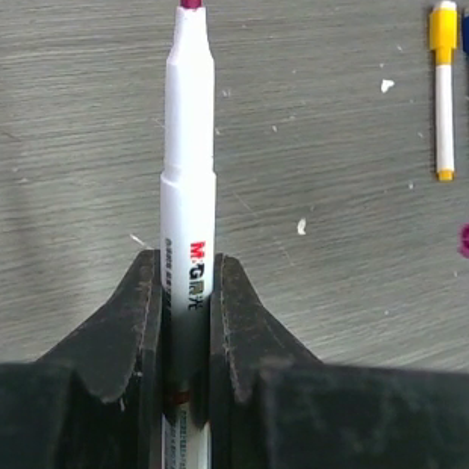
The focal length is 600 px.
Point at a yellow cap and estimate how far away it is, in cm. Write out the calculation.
Position in the image: (444, 32)
Endpoints: (444, 0), (444, 64)
Span in pixels = 64 - 0 = 64 px
Physical span ≈ 4.0 cm
Distance = focal length · physical span / span in pixels = 600 · 4.0 / 64 = 37.5 cm
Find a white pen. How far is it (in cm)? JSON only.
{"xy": [188, 183], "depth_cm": 10.2}
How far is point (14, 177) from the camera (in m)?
0.286
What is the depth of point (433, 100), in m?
0.370
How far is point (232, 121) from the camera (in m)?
0.326
